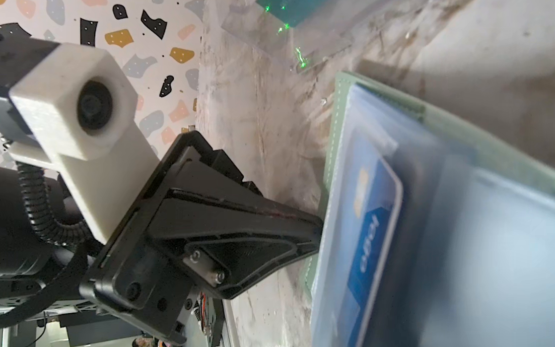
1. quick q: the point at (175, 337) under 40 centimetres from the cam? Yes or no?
Yes.
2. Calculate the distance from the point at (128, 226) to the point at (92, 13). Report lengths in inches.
21 inches.
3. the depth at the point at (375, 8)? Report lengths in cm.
12 centimetres.
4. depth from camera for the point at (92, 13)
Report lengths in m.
0.56 metres.
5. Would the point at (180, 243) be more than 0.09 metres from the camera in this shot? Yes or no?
Yes.
